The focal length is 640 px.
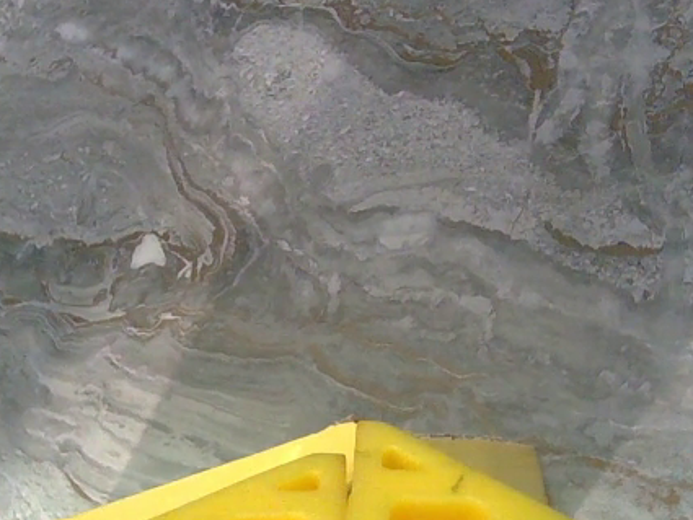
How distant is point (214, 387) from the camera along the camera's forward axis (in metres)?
0.276

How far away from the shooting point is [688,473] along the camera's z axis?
0.198m

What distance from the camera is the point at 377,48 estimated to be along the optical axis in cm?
29.3

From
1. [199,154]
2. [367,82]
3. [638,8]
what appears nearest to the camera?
[638,8]

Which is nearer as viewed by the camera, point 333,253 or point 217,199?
point 333,253

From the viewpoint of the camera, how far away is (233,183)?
0.305 m

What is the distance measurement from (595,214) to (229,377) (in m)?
0.162

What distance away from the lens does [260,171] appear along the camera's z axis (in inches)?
11.81

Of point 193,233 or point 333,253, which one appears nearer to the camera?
point 333,253

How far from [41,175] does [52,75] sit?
0.230 feet

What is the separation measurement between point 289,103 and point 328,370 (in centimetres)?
13.1

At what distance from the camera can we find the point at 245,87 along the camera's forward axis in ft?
1.049

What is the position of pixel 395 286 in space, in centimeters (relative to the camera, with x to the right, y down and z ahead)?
(1.9, 1.0, 25.6)

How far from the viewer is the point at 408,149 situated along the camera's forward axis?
0.889 feet

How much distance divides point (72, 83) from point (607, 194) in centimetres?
31.1

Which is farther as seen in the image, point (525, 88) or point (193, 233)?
point (193, 233)

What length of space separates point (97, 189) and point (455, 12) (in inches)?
8.20

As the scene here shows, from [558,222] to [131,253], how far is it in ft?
0.670

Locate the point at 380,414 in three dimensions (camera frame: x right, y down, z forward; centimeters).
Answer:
(1.3, 5.8, 24.3)

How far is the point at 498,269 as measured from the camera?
24.1 cm

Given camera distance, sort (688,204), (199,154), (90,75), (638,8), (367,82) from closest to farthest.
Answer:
(688,204) < (638,8) < (367,82) < (199,154) < (90,75)

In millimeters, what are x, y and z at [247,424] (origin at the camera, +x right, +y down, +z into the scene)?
(-41, 68, 265)

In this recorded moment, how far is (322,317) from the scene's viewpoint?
0.870 ft
